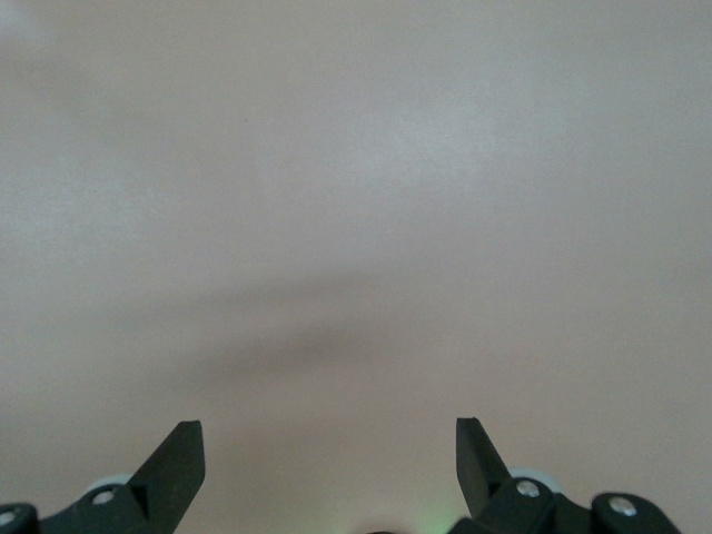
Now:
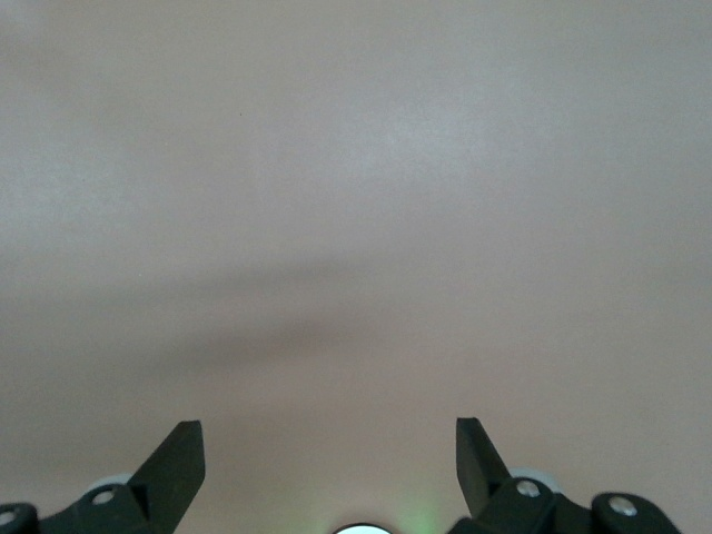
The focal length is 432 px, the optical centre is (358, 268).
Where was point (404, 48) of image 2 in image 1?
[408, 46]
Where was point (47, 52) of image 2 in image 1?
[57, 68]
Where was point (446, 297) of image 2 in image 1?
[460, 297]
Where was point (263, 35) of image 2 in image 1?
[266, 40]
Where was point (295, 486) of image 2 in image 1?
[311, 495]
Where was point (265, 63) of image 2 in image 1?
[269, 68]
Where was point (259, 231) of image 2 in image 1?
[268, 236]
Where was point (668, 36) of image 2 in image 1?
[681, 20]
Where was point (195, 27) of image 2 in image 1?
[199, 35]
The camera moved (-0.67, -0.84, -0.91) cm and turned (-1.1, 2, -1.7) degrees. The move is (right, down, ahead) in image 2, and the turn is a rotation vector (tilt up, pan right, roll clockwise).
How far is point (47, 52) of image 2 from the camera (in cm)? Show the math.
Match in image 1: (57, 68)
Lens distortion: small
Without the rotation = (57, 68) rotated by (1.1, -2, 1.7) degrees = (37, 43)
Shift in x = 37 − 47 = -10 px
Pixels from centre = 37 − 358 = -321 px
Depth = (focal length × move right − pixels from centre × move ahead) ÷ shift = (432 × (-0.67) − (-321) × (-0.91)) ÷ (-10) = (-289.44 − 292.11) ÷ (-10) = -581.55 ÷ (-10) = 58.2 cm
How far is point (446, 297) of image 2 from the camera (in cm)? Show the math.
Match in image 1: (460, 297)
Lens distortion: small
Without the rotation = (460, 297) rotated by (1.1, -2, 1.7) degrees = (443, 291)
Shift in y = 291 − 297 = -6 px, too small to triangulate
Estimated depth ≈ 64.6 cm
